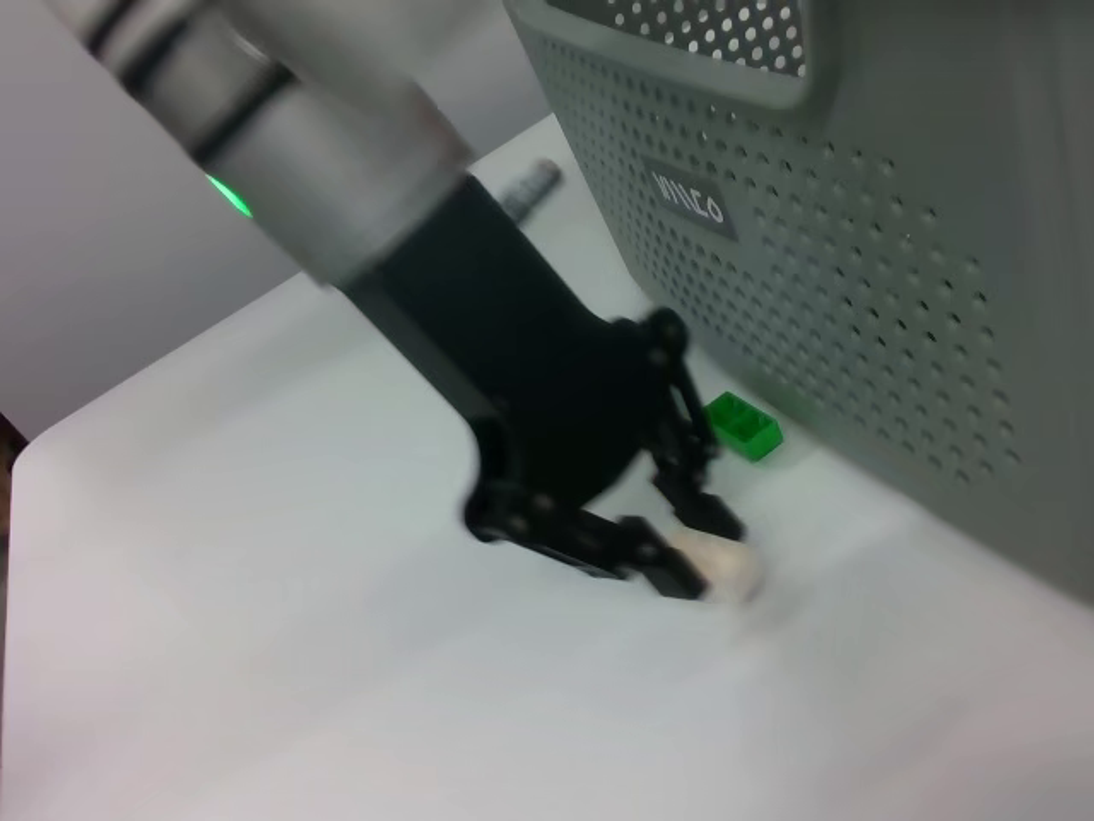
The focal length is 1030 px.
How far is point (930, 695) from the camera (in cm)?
29.1
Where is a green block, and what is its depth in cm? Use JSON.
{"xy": [742, 426], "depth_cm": 38.8}
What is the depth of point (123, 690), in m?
0.45
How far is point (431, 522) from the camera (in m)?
0.44
